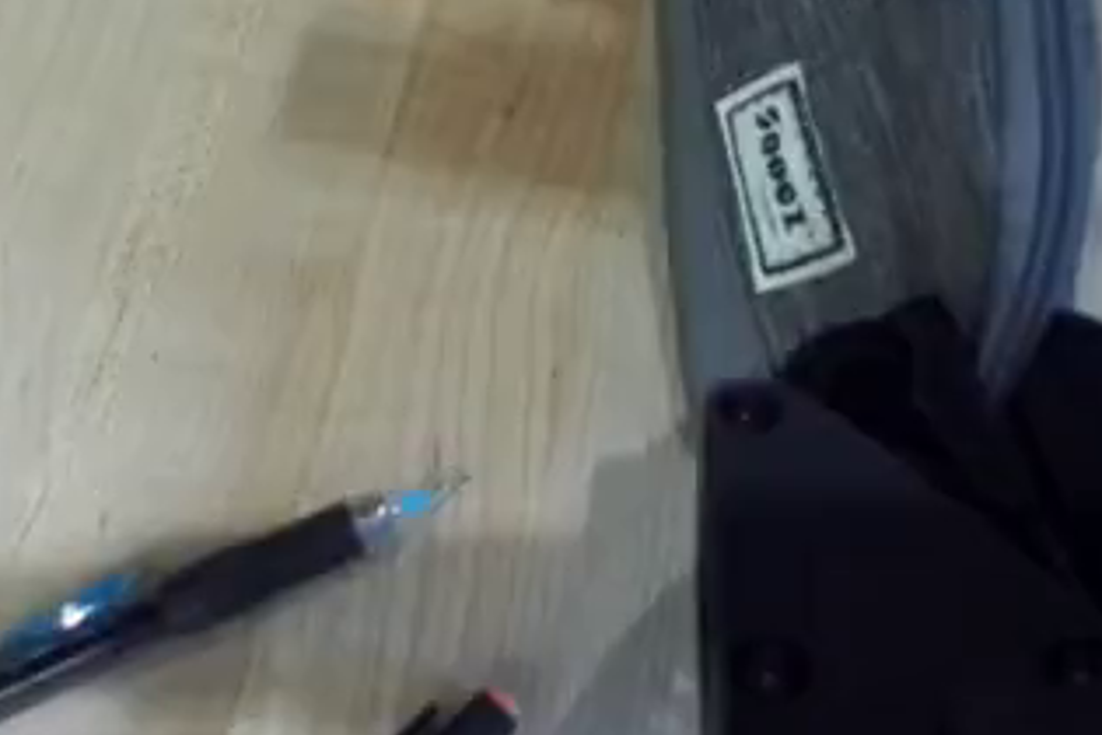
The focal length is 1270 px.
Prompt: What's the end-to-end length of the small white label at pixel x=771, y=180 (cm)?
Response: 3.8 cm.

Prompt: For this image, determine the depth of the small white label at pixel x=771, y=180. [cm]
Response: 22.3 cm.

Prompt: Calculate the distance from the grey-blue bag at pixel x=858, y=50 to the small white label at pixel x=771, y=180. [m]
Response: 0.028 m.

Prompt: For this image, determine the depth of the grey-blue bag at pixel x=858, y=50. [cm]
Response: 20.9 cm.

